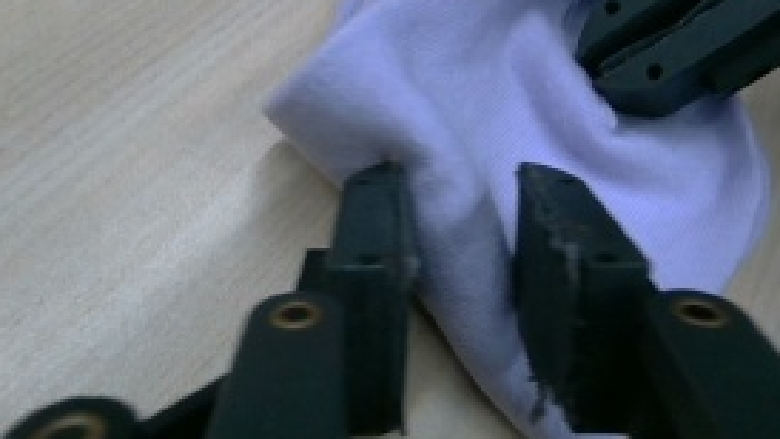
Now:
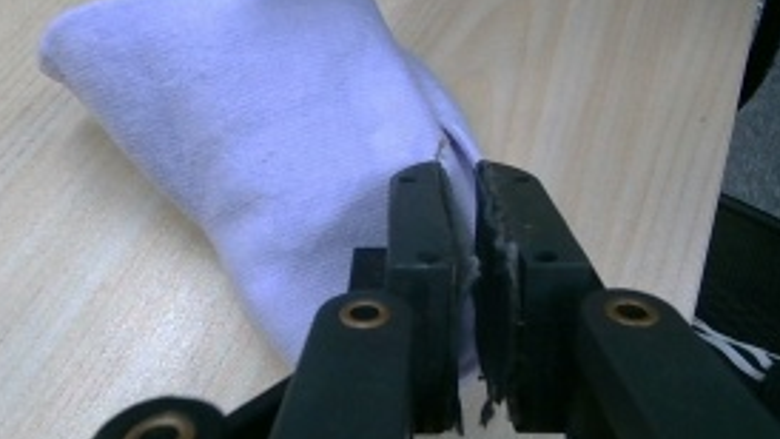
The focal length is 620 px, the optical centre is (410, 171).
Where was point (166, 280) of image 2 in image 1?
hidden
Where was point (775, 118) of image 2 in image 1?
hidden
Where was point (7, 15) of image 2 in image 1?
out of view
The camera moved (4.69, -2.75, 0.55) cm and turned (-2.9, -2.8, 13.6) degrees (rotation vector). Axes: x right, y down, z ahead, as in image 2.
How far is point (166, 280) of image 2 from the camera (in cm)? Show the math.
Same point in image 1: hidden, so can't triangulate
Estimated depth ≈ 12.1 cm
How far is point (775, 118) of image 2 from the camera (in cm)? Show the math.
Same point in image 1: hidden, so can't triangulate
Estimated depth ≈ 99.7 cm
